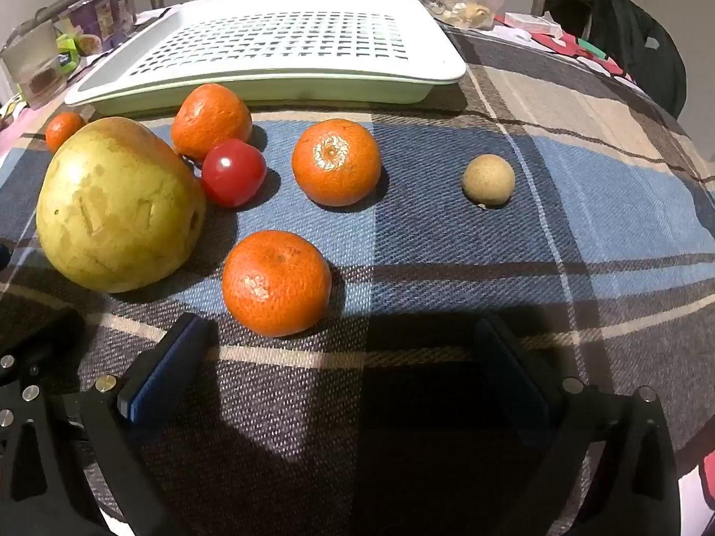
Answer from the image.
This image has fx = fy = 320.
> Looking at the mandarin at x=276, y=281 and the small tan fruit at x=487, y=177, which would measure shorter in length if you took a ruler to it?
small tan fruit
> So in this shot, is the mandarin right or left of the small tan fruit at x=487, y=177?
left
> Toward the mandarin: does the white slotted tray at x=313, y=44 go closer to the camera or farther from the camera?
closer
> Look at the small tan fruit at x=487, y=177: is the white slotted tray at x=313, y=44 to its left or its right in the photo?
left
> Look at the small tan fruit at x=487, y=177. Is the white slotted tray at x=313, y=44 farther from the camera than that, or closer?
farther
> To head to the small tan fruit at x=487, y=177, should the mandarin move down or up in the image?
up
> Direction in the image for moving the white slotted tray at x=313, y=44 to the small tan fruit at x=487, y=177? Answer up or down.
down
